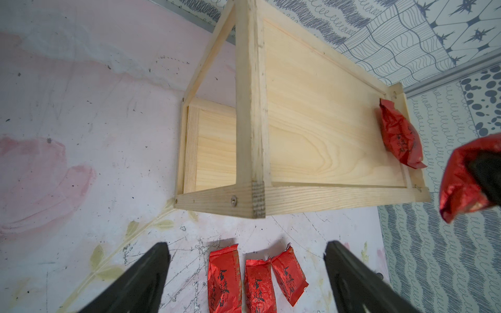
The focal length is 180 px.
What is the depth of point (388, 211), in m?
0.668
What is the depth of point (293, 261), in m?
0.354
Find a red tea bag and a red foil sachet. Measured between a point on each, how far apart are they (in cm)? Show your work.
Red tea bag: at (223, 277), depth ≈ 28.0 cm
Red foil sachet: at (400, 137), depth ≈ 23.4 cm
Gap in the image plane ≈ 31.8 cm
Depth gap = 28.0 - 23.4 = 4.6 cm
Straight-line distance = √(gap in the image plane² + depth gap²) = √(31.8² + 4.6²) = 32.1 cm
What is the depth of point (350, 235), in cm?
51.3
